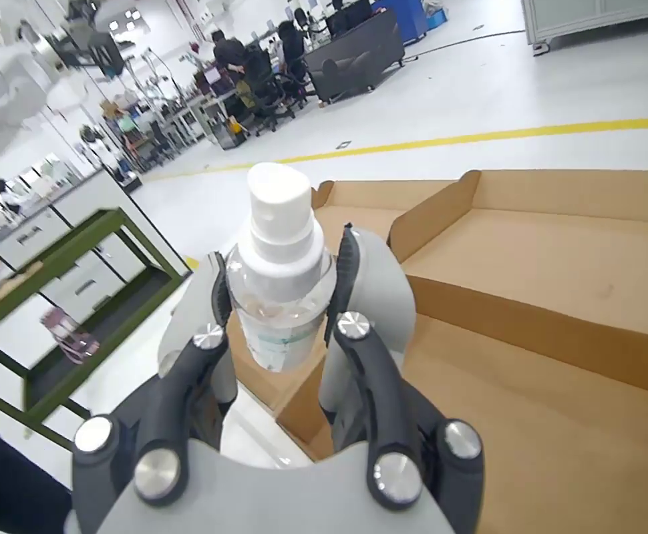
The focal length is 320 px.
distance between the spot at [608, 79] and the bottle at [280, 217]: 2.36 m
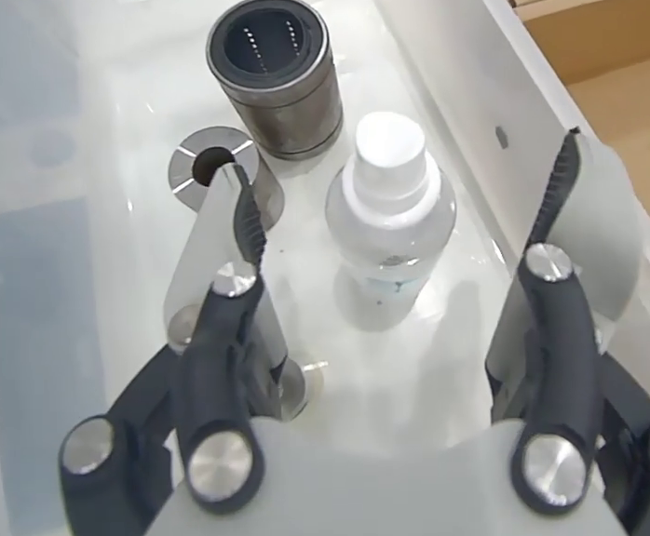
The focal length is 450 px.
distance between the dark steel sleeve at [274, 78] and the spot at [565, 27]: 0.14 m
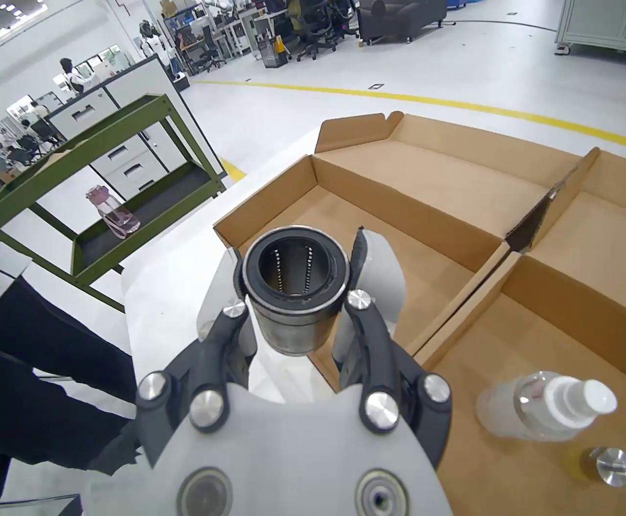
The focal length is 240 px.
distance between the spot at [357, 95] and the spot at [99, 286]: 2.69 m
